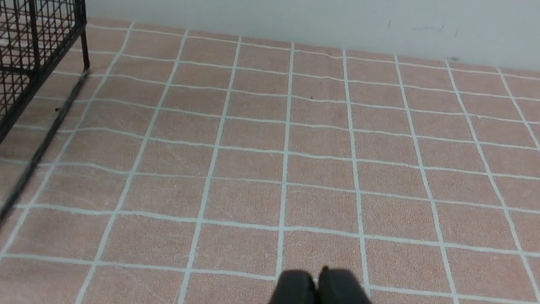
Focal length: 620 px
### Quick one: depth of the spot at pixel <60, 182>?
Depth: 38.8 cm.

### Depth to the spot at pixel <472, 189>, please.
Around 42.4 cm.

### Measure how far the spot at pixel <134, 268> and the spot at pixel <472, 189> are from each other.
About 23.1 cm, straight-line.

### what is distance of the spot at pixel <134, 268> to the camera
Its depth is about 33.4 cm.

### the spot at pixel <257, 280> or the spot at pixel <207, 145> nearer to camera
That's the spot at pixel <257, 280>.

